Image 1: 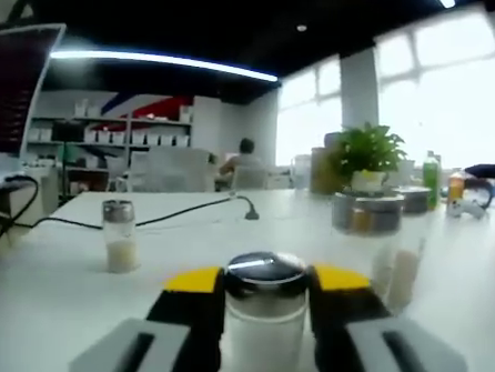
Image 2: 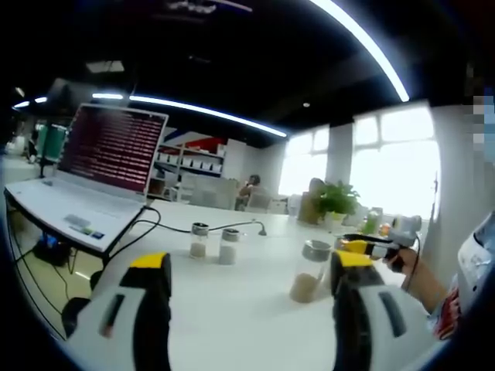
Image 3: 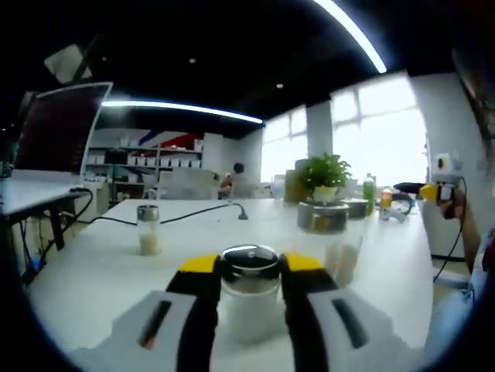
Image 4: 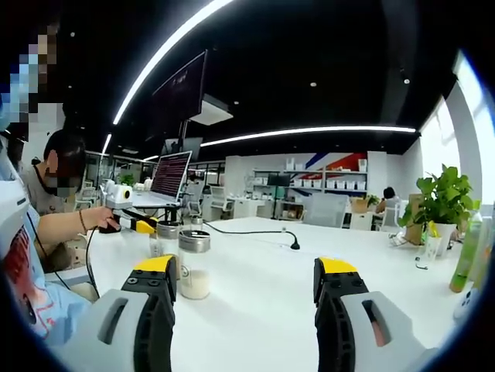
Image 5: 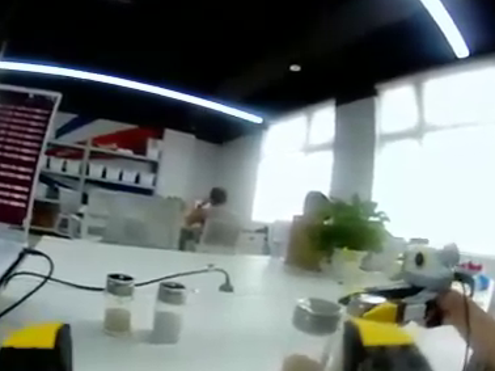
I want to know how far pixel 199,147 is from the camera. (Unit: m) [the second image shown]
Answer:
5.12 metres
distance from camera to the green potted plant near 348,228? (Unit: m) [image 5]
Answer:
1.10 metres
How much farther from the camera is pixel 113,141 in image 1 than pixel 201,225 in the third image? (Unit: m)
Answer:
3.85 metres
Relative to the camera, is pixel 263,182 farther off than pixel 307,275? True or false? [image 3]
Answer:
true
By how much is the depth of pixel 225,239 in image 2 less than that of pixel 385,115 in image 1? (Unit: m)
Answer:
2.02 metres
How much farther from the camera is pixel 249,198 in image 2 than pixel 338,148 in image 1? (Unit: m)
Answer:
1.88 metres
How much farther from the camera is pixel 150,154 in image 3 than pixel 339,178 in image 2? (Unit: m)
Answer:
1.54 metres
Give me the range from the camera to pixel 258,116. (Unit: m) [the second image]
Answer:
3.88 metres
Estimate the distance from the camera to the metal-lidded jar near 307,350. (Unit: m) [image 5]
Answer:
0.25 metres
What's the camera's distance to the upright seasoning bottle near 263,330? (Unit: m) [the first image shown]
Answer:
0.10 metres
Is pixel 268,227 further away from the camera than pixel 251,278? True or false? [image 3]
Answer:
true
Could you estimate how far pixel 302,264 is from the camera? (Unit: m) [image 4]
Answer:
0.43 metres
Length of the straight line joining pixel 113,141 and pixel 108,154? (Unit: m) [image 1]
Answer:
0.32 metres
